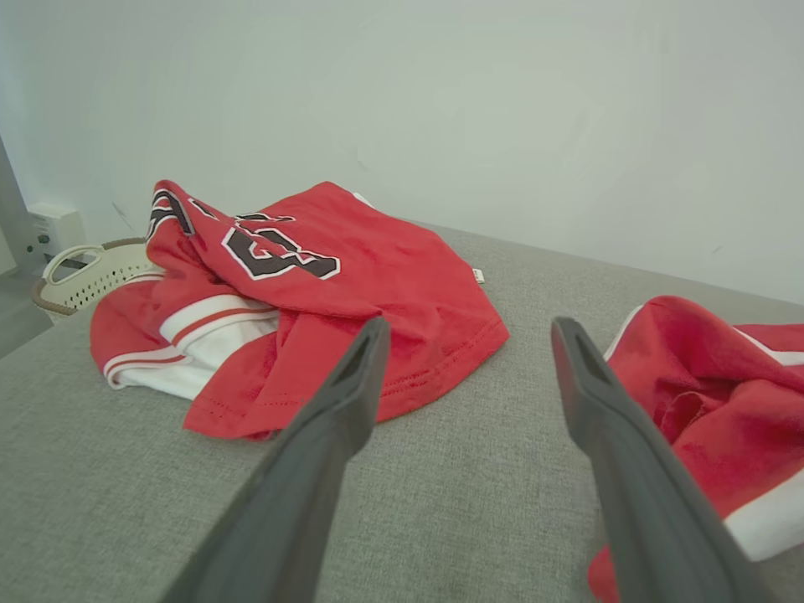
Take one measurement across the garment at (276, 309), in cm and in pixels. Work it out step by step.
True size ≈ 23.7 cm
Edges: (96, 308), (496, 312)
Size in the image = √((496 - 96)² + (312 - 308)²) = 400 px
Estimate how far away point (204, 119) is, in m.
0.605
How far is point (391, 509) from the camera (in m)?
0.173
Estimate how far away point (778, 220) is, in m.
0.553
